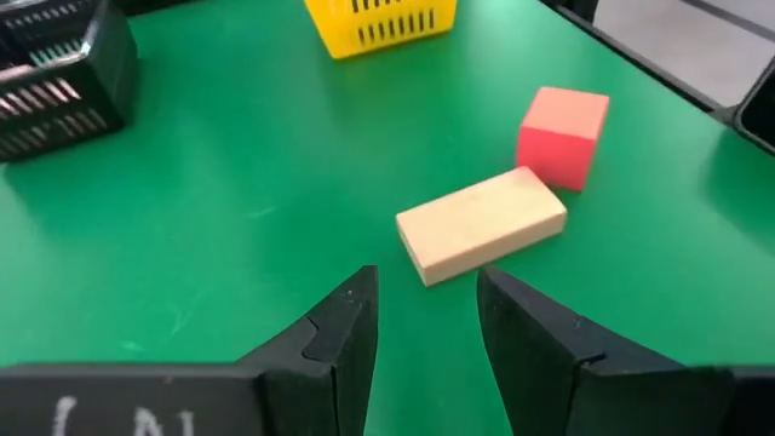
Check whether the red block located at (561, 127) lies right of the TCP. Yes
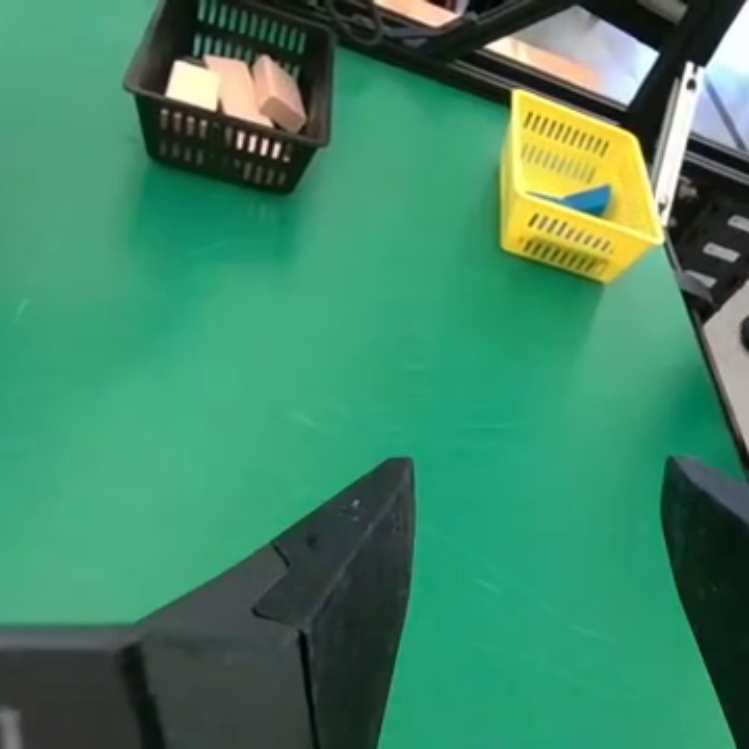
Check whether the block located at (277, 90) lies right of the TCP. No
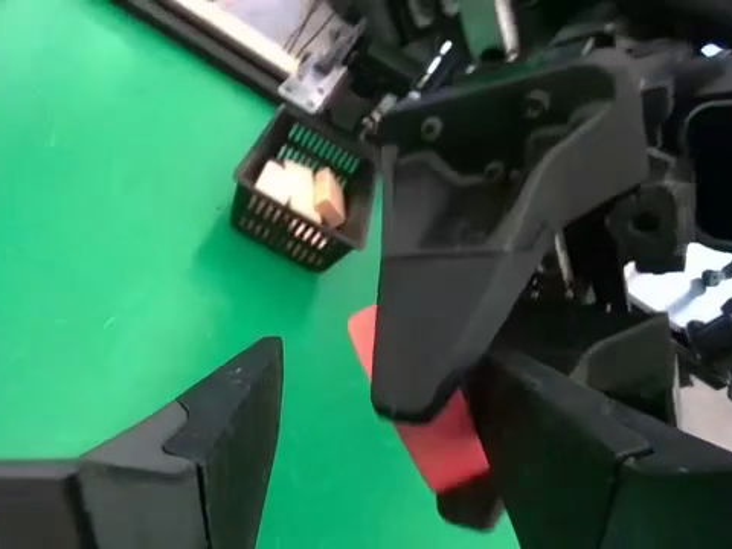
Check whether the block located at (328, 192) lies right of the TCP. No
